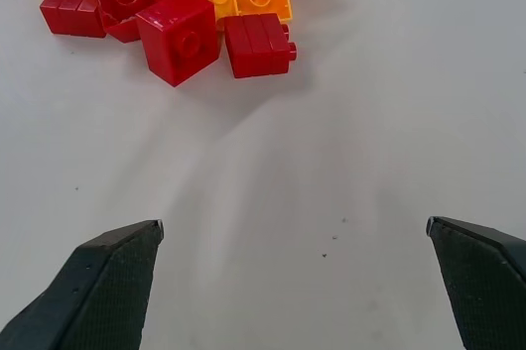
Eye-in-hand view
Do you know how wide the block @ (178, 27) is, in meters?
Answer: Around 0.036 m.
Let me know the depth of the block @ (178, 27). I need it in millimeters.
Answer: Around 167 mm.
